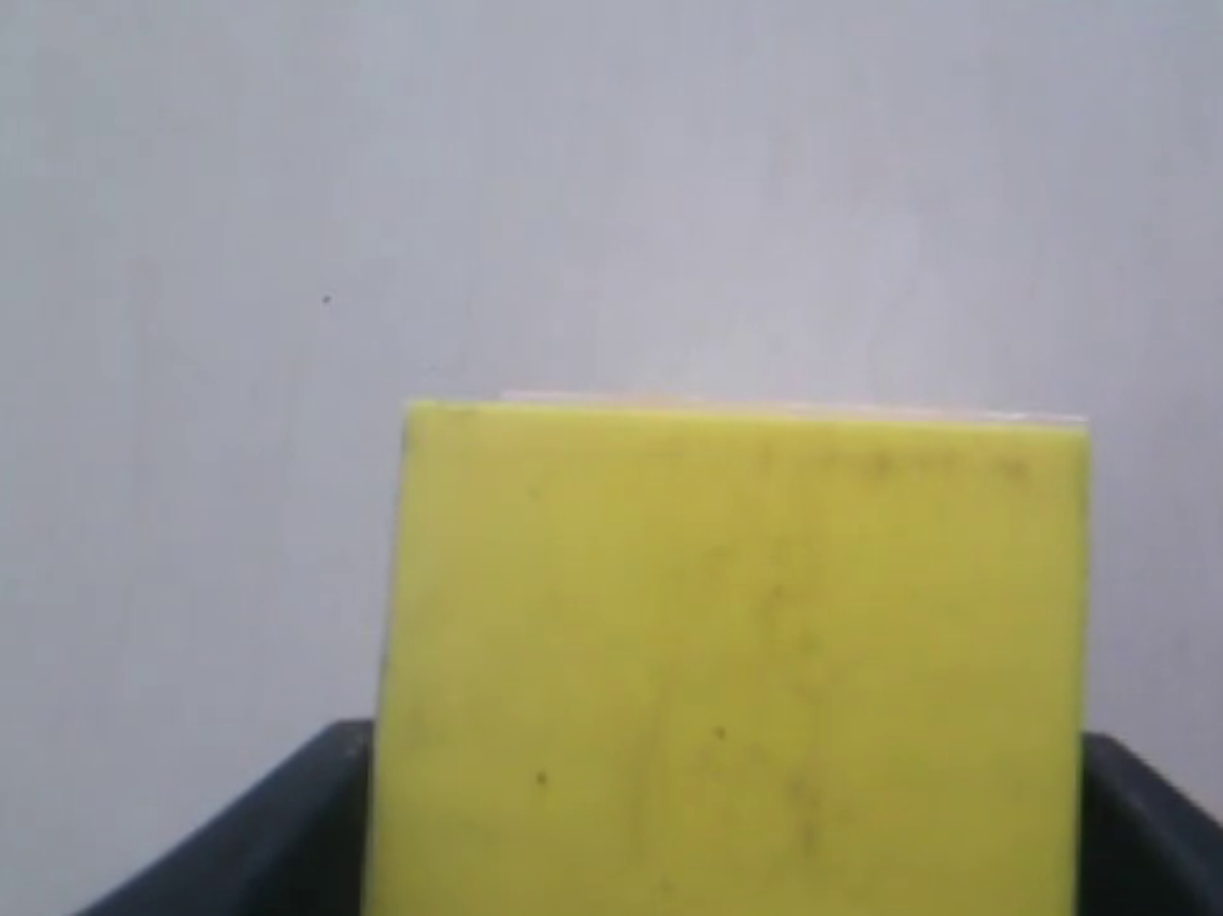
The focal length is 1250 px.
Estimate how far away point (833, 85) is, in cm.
25.1
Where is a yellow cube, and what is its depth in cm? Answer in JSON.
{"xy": [721, 803], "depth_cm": 10.3}
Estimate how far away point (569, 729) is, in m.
0.105
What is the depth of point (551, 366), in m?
0.251
